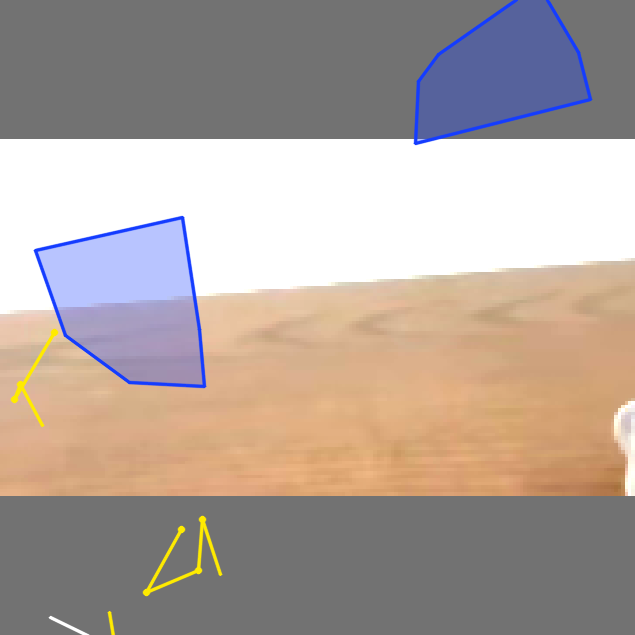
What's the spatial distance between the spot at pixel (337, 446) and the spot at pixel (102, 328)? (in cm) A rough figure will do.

29cm

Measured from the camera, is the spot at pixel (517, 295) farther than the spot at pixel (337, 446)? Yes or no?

yes

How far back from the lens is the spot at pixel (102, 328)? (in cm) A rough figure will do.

58cm

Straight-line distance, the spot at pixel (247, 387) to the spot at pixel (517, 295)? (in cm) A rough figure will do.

27cm

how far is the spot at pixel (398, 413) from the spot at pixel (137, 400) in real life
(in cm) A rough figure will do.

19cm

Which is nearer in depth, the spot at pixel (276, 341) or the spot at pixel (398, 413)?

the spot at pixel (398, 413)

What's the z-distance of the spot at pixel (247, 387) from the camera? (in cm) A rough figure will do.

46cm

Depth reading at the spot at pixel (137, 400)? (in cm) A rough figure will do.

46cm

